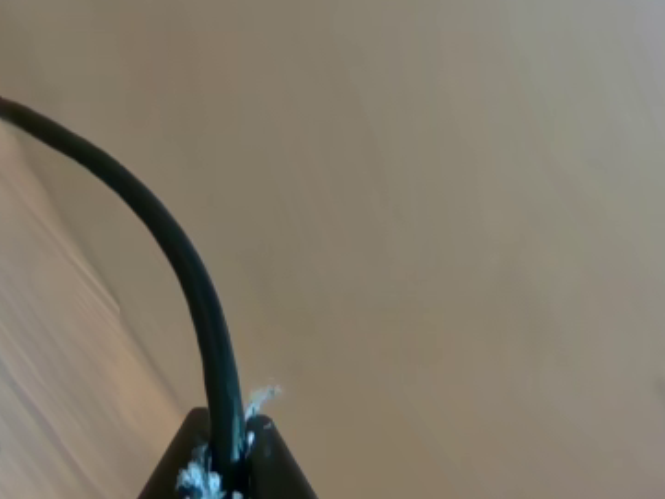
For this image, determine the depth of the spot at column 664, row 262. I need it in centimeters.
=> 51.1 centimeters.
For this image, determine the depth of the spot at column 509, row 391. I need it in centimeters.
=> 61.5 centimeters.
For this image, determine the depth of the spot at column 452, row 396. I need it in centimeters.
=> 63.7 centimeters.
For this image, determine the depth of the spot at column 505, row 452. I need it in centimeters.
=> 65.4 centimeters.
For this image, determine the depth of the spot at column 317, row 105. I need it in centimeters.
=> 51.4 centimeters.
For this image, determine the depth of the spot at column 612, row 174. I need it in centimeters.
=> 48.6 centimeters.
